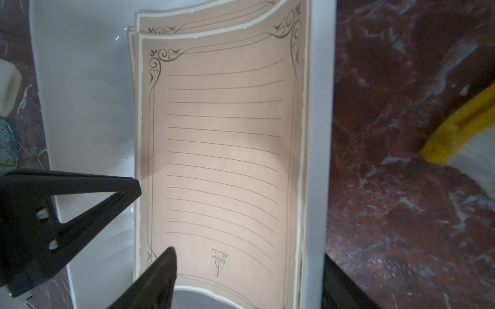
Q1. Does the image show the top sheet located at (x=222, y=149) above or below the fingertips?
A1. Above.

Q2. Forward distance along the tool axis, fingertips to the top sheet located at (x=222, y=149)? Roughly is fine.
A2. 8 cm.

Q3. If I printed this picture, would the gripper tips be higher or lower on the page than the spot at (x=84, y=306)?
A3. Higher.

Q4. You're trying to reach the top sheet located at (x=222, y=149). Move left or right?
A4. Left.

